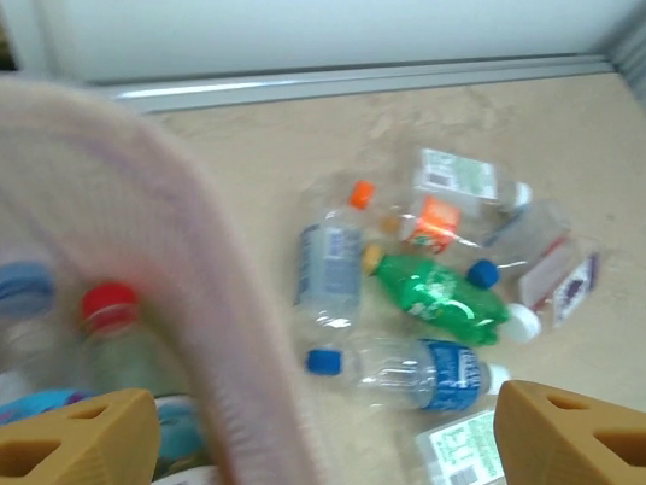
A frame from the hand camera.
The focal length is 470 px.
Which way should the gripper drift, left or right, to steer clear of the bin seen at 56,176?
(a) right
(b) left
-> a
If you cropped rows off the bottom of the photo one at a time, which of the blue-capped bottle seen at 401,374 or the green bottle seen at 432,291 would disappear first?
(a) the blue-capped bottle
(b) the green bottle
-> a
